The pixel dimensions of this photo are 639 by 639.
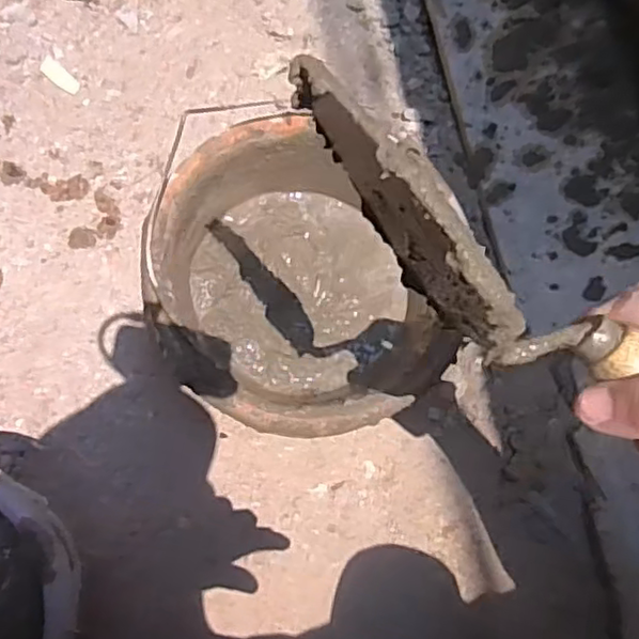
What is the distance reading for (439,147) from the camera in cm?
75.0

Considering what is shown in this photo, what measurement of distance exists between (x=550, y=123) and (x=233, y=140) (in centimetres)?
37.4

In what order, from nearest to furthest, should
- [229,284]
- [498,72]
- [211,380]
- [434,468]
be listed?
[211,380]
[229,284]
[434,468]
[498,72]

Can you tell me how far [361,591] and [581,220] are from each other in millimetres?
425

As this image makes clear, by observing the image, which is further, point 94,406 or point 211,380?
point 94,406

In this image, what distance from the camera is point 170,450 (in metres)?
0.62

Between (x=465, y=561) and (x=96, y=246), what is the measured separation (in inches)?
18.21

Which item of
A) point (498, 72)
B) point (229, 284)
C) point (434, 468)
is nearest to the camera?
point (229, 284)

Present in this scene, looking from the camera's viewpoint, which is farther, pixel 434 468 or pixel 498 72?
pixel 498 72

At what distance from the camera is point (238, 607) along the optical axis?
0.59 m

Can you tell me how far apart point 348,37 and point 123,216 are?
32.6 centimetres

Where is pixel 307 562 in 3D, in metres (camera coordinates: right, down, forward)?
(-0.014, 0.225, 0.615)

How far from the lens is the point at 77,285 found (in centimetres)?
65.0

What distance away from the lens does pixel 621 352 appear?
0.28m

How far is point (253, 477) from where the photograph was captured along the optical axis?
0.63 meters

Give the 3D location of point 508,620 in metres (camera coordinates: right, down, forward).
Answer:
(0.165, 0.271, 0.611)

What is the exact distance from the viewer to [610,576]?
62.4 cm

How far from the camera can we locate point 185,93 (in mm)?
718

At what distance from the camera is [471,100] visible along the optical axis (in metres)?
0.75

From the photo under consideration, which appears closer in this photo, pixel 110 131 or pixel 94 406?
pixel 94 406

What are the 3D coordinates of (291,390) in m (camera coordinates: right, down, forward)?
(-0.027, 0.062, 0.570)

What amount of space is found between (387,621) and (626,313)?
42.2cm

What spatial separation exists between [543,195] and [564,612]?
15.86 inches
